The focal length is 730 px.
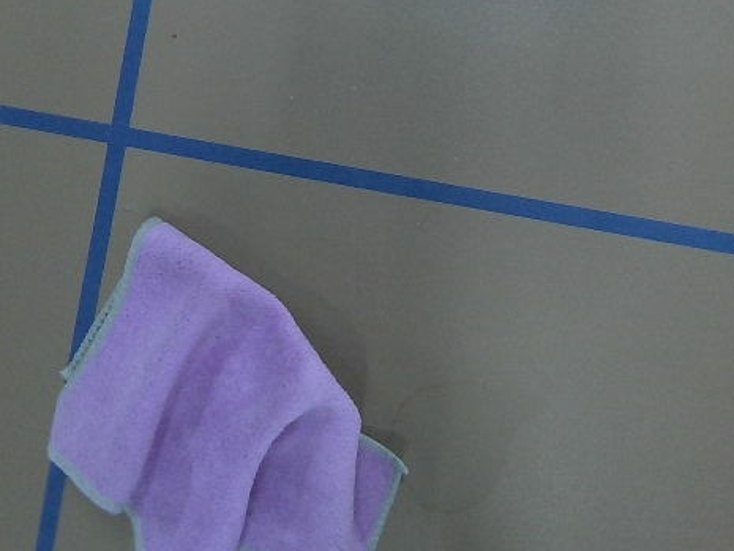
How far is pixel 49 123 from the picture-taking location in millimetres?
397

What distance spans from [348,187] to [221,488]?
161mm

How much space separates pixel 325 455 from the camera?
0.358 metres

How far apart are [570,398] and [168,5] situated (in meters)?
0.294

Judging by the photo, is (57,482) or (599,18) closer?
(599,18)

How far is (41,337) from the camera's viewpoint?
15.98 inches

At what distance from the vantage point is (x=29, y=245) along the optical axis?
403 mm

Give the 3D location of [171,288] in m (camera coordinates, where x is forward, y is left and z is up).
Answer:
(0.376, 0.099, -0.006)

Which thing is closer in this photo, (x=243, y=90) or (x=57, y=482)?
(x=243, y=90)

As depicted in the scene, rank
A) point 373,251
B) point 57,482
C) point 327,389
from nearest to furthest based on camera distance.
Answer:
point 327,389 < point 373,251 < point 57,482

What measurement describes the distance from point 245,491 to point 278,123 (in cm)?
18.5

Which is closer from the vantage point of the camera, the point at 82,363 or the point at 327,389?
the point at 327,389

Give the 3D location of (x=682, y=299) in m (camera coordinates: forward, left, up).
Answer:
(0.363, -0.159, -0.012)

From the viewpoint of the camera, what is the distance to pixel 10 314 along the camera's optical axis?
1.336 ft

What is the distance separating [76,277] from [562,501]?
28.2 centimetres

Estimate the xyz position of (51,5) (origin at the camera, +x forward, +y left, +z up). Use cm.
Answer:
(39.2, 17.0, 14.6)

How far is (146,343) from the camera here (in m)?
0.380

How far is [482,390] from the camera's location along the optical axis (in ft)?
1.240

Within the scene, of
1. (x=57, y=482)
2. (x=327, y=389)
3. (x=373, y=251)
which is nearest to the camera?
(x=327, y=389)

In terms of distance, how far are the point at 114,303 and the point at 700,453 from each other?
12.22 inches

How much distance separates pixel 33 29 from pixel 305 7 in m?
0.149

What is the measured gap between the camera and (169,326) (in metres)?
0.375

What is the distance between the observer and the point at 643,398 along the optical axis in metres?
0.368
